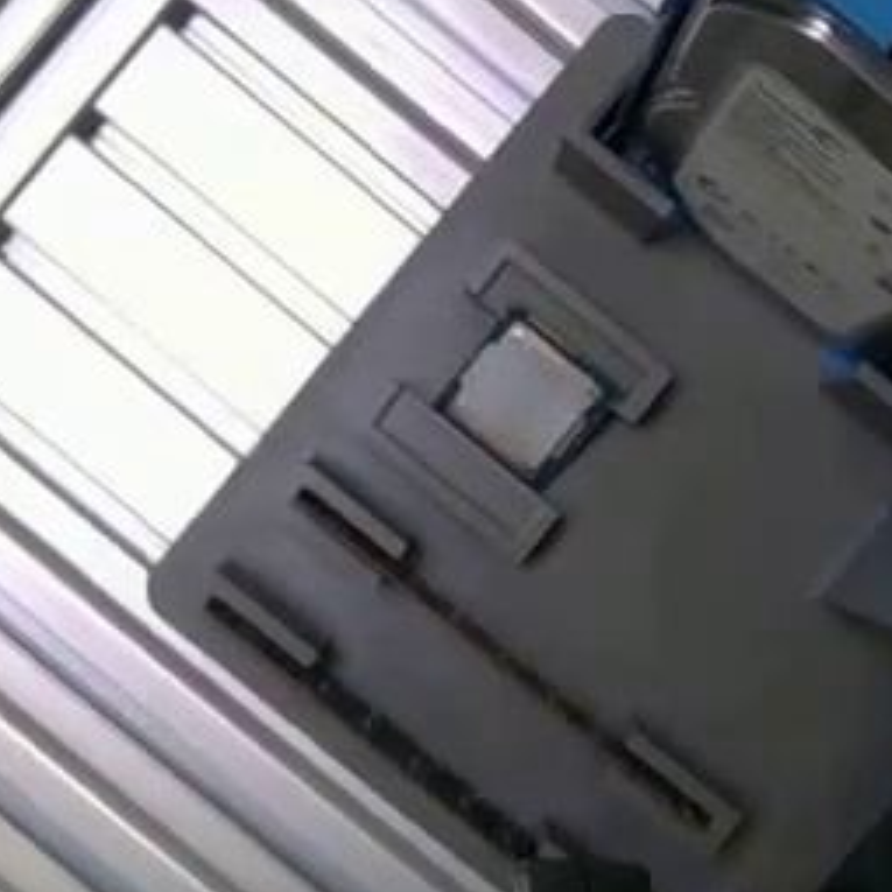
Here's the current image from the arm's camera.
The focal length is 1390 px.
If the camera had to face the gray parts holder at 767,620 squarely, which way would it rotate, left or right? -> Right
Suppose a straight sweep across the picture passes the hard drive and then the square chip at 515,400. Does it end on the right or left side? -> Left
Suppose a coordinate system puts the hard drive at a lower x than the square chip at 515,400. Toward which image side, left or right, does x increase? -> Left
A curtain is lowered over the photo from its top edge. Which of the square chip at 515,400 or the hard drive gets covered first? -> The hard drive
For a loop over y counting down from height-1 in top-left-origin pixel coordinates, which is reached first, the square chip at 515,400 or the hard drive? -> The square chip
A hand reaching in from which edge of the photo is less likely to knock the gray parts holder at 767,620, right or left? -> Left
